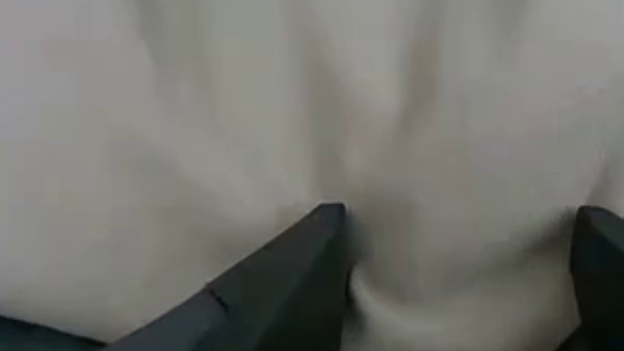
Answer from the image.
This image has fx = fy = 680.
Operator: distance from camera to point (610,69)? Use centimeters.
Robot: 11.4 centimeters
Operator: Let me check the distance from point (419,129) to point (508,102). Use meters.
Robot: 0.017 meters
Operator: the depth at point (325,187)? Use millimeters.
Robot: 125 millimeters
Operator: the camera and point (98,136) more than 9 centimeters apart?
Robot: yes
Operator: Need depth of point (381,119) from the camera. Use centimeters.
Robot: 12.4 centimeters
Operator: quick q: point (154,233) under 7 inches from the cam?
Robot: yes
